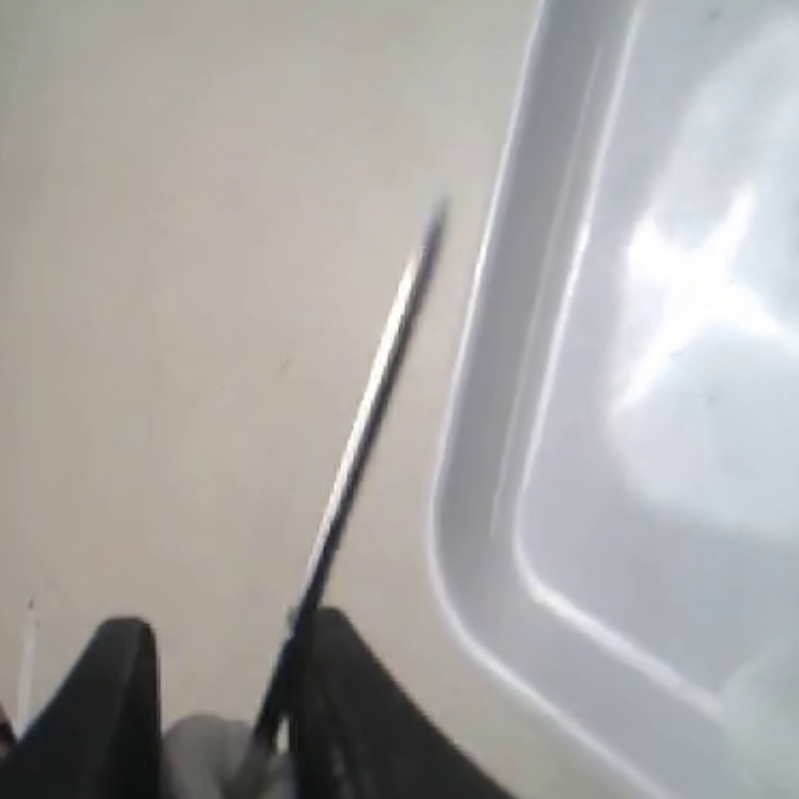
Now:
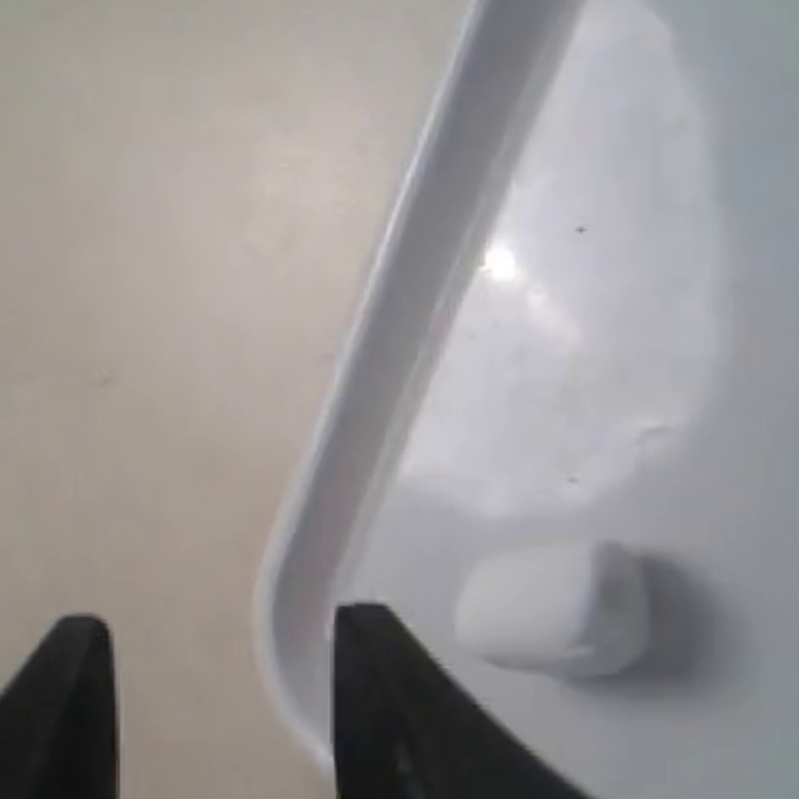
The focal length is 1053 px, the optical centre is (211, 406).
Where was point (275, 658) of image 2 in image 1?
[451, 577]
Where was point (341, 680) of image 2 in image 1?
on the gripper
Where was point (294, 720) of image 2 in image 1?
[475, 638]
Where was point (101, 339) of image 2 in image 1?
[283, 328]
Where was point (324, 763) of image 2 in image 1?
[511, 679]
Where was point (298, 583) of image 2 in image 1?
[468, 492]
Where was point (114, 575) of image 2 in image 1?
[306, 555]
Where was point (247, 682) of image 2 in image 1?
[435, 627]
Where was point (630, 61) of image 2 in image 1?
out of view
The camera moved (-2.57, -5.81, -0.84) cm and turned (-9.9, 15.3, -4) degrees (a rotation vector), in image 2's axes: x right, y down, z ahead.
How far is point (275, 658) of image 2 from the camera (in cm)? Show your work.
In image 1: (451, 577)
Lens distortion: small
With the camera's turn undone = (451, 577) rotated by (9.9, -15.3, 4) degrees = (158, 397)
Parallax in y = 397 - 658 = -261 px
Pixels from centre = 397 - 406 = -9 px
Depth = (focal length × move down - pixels from centre × move ahead) / parallax = (1053 × (-5.81) - (-9) × (-0.84)) / (-261) = (-6117.93 - 7.56) / (-261) = -6125.49 / (-261) = 23.5 cm
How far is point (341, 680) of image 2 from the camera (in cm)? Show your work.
In image 1: it moves with the camera, so can't triangulate
Estimated depth ≈ 10.9 cm
